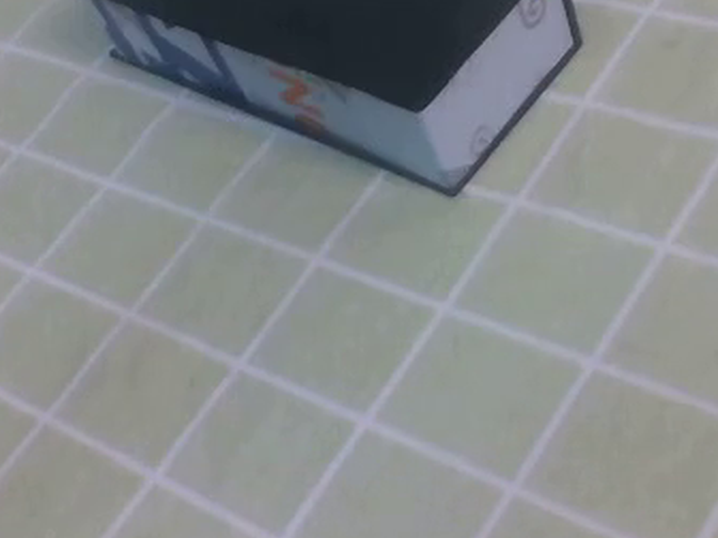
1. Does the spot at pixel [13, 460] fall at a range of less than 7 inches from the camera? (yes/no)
No
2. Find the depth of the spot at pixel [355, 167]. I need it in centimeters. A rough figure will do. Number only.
43
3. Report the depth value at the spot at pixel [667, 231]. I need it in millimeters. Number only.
374
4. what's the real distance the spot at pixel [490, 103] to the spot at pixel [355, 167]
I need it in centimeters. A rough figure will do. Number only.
5
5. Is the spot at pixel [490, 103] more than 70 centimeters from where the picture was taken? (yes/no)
No
